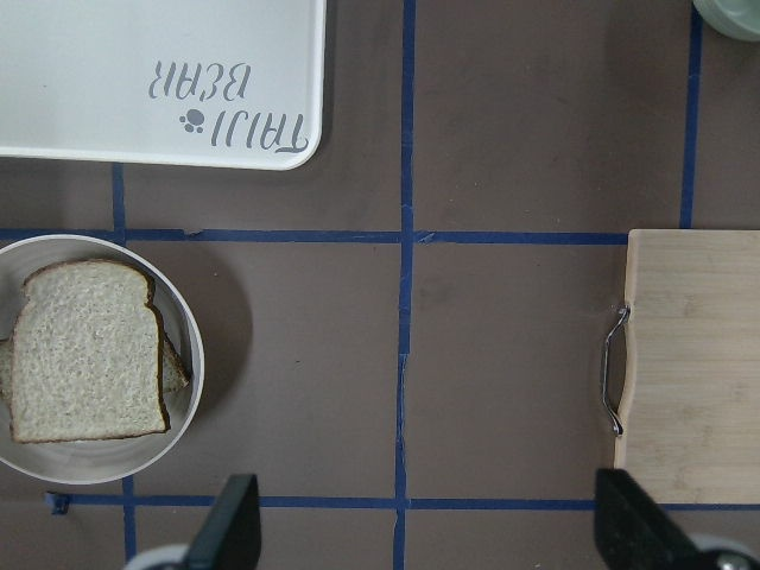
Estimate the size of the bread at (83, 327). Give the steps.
Real size ≈ 14.2 cm
Endpoints: (79, 261), (90, 439)
Apparent size = sqrt((90 - 79)^2 + (439 - 261)^2) = 178 px
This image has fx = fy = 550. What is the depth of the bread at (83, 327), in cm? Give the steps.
Depth = focal length * real size / apparent size = 550 * 14.2 / 178 = 43.9 cm
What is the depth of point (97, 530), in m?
0.50
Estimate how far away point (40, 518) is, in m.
0.49
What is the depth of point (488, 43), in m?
0.45
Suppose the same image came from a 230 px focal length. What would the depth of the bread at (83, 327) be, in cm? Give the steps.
Depth = focal length * real size / apparent size = 230 * 14.2 / 178 = 18.3 cm
